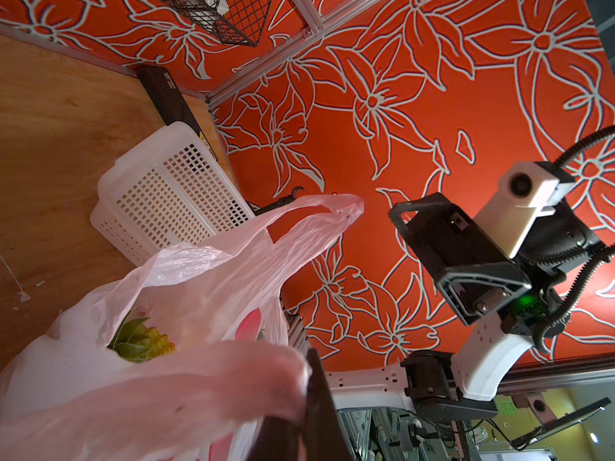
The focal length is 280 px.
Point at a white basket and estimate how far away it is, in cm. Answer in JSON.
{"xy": [171, 199], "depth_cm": 59.5}
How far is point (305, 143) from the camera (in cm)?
85.3
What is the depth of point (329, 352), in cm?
92.0
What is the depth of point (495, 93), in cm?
67.3
